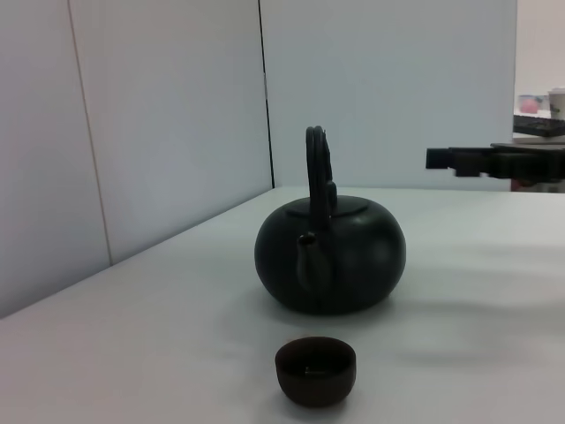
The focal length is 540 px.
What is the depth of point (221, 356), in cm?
41.5
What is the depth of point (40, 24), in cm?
56.0
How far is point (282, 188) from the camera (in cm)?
100.3
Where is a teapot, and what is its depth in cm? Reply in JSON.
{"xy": [331, 252], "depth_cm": 42.5}
